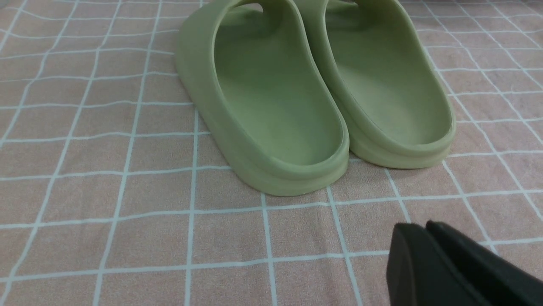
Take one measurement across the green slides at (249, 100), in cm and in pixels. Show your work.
Real size: about 10.0 cm
Opposite edges: (203, 120), (319, 73)
Size in the image = sqrt((319 - 203)^2 + (120 - 73)^2) = 125 px
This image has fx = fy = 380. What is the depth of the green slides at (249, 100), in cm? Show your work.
Distance = focal length * real size / size in the image = 380 * 10.0 / 125 = 30.4 cm
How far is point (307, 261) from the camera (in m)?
0.24
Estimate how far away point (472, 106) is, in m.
0.36
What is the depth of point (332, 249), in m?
0.24
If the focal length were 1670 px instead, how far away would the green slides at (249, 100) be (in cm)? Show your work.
Distance = focal length * real size / size in the image = 1670 * 10.0 / 125 = 133.6 cm
